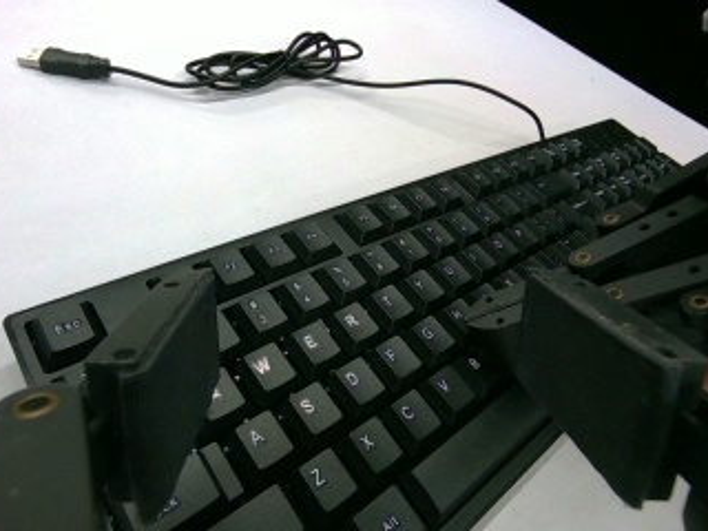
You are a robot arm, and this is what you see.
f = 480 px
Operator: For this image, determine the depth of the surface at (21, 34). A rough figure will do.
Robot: It's about 27cm away.
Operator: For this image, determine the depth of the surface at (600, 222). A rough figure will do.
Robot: It's about 19cm away.
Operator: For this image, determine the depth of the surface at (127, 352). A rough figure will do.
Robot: It's about 7cm away.
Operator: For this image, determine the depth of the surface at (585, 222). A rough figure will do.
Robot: It's about 27cm away.
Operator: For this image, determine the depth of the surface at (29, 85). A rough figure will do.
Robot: It's about 24cm away.
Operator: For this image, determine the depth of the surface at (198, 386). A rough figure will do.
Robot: It's about 9cm away.
